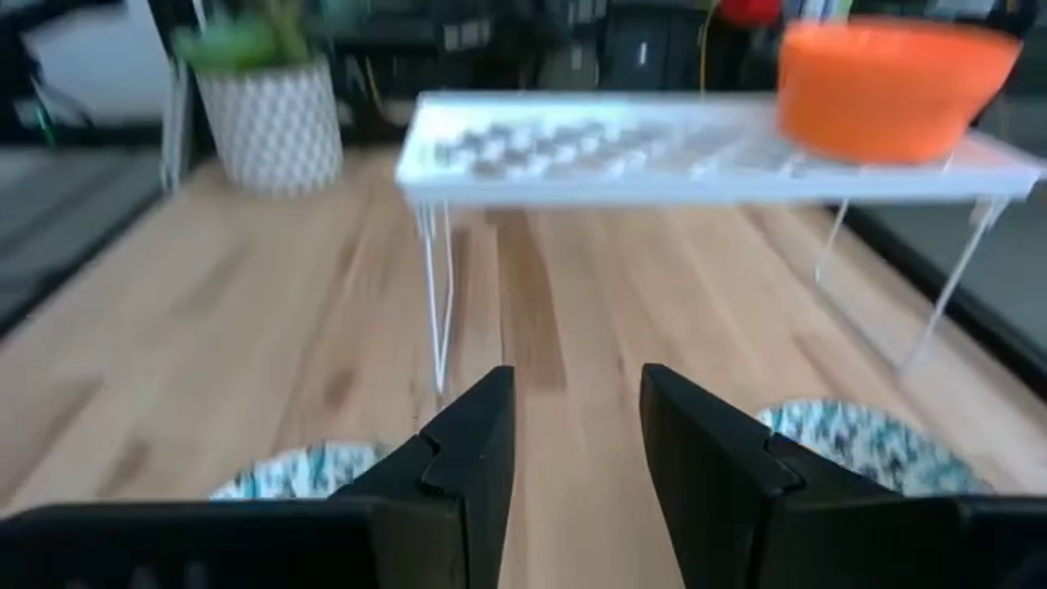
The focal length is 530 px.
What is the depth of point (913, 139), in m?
0.284
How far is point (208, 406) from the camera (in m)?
0.337
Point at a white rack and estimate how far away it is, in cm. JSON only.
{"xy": [503, 148], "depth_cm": 31.9}
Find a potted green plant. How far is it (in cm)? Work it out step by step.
Location: (264, 74)
Edges: (211, 125), (329, 77)
Span in the image = sqrt((329 - 211)**2 + (125 - 77)**2) = 127 px
Real span ~ 13.2 cm
Depth = focal length * real span / span in the image = 530 * 13.2 / 127 = 55.1 cm
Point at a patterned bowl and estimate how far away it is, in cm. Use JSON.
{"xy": [844, 431], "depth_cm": 27.2}
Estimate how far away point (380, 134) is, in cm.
71.5
